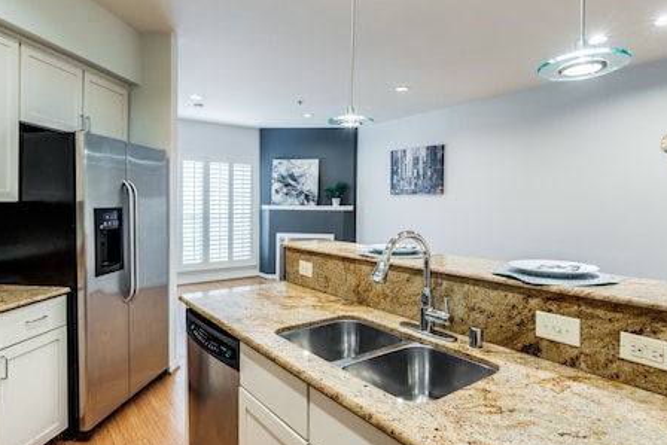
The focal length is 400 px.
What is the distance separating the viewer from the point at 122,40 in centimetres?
298

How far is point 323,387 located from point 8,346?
5.80 ft

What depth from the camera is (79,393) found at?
233 cm

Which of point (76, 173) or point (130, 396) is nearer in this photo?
point (76, 173)

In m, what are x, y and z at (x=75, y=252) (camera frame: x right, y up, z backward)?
(-1.44, -0.16, -2.23)

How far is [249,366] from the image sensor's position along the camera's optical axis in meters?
1.49

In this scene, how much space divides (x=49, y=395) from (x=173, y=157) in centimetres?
179

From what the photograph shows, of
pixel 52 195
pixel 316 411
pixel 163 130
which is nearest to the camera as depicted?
pixel 316 411

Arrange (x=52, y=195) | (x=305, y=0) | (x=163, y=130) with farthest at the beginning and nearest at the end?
(x=163, y=130), (x=305, y=0), (x=52, y=195)

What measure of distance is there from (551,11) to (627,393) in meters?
2.69

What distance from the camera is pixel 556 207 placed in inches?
179

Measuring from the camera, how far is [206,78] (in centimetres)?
428

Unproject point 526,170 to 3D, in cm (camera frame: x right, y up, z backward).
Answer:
(229, 63, -483)

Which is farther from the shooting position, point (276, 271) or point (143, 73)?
point (276, 271)

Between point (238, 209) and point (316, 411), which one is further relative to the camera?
point (238, 209)

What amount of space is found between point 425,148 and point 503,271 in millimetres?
4767

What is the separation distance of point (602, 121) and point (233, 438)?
14.7 ft

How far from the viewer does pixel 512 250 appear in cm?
501

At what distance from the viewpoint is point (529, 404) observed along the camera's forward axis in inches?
40.7

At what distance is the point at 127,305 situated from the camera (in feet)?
8.62

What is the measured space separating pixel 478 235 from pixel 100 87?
14.9ft

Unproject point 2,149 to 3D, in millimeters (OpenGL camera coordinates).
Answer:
(-1839, 407, -2187)

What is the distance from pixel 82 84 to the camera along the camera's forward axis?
8.92ft
